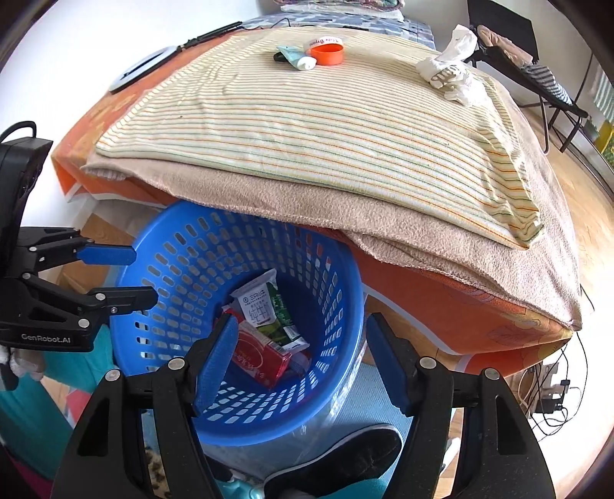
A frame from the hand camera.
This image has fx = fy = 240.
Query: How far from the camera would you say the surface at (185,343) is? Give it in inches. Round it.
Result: 12 inches, roughly.
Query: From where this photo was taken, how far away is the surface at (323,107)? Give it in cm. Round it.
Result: Approximately 19 centimetres.
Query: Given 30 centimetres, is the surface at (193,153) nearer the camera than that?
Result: Yes
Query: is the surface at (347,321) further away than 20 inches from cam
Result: No
